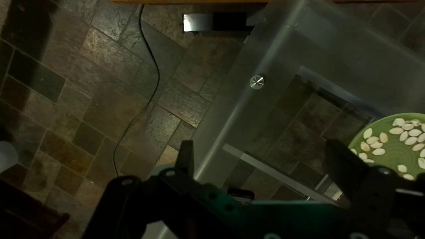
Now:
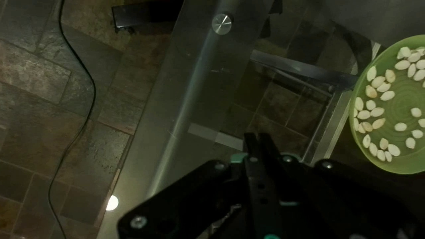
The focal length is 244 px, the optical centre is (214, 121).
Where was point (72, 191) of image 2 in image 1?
[131, 155]
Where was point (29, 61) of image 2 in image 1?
[113, 48]
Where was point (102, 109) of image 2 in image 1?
[162, 94]
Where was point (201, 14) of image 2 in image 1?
[244, 73]
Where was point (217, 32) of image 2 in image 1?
[252, 87]
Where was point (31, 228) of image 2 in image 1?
[98, 177]
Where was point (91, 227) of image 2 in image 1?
hidden
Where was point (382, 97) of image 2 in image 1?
[374, 152]
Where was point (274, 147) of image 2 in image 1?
on the gripper
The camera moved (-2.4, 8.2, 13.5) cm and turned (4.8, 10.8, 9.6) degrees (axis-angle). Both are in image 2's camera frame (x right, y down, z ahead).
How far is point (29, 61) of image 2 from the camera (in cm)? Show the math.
Match in image 1: (113, 48)
Lens distortion: small
Without the rotation = (113, 48) rotated by (-4.8, -10.8, -9.6) degrees = (46, 86)
Shift in y = 86 - 61 = 25 px
Pixels from centre = 86 - 121 = -35 px
Depth = (focal length * move down - pixels from centre * move ahead) / shift = (244 * 8.2 - (-35) * 13.5) / 25 = (2000.8 - (-472.5)) / 25 = 2473.3 / 25 = 98.9 cm
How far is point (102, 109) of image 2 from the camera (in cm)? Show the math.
Match in image 1: (162, 94)
Lens distortion: small
Without the rotation = (162, 94) rotated by (-4.8, -10.8, -9.6) degrees = (109, 127)
Shift in y = 127 - 109 = 18 px
Pixels from centre = 127 - 121 = 6 px
Depth = (focal length * move down - pixels from centre * move ahead) / shift = (244 * 8.2 - 6 * 13.5) / 18 = (2000.8 - 81) / 18 = 1919.8 / 18 = 106.7 cm
